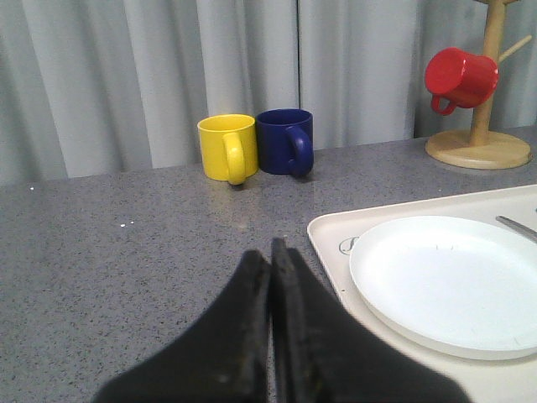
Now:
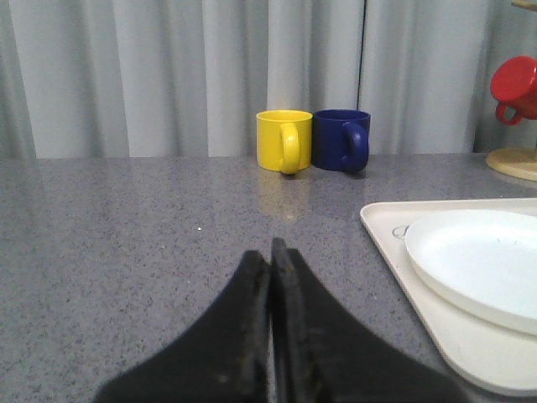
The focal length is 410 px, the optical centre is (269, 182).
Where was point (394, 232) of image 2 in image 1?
[341, 247]
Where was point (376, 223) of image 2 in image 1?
[323, 239]
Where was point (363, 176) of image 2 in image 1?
[311, 179]
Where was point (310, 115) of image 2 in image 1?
[252, 120]
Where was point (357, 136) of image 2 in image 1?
[300, 141]
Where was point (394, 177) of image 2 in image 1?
[340, 176]
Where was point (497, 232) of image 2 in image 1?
[436, 237]
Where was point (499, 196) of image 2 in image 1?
[438, 190]
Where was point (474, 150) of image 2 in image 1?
[415, 135]
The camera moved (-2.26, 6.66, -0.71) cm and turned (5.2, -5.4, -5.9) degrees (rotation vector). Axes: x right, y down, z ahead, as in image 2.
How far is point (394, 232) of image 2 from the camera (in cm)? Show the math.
Same point in image 1: (341, 247)
Lens distortion: small
With the camera's turn undone = (341, 247) rotated by (-5.2, 5.4, 5.9) degrees = (374, 297)
Disparity in y = 297 - 232 = 65 px
Pixels from centre = 297 - 182 = 115 px
Depth = (focal length × move down - pixels from centre × move ahead) / disparity = (410 × 6.66 - 115 × (-0.71)) / 65 = (2730.6 - (-81.65)) / 65 = 2812.25 / 65 = 43.3 cm
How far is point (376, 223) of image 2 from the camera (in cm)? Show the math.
Same point in image 1: (323, 239)
Lens distortion: small
With the camera's turn undone = (323, 239) rotated by (-5.2, 5.4, 5.9) degrees = (356, 286)
Disparity in y = 286 - 223 = 63 px
Pixels from centre = 286 - 182 = 104 px
Depth = (focal length × move down - pixels from centre × move ahead) / disparity = (410 × 6.66 - 104 × (-0.71)) / 63 = (2730.6 - (-73.84)) / 63 = 2804.44 / 63 = 44.5 cm
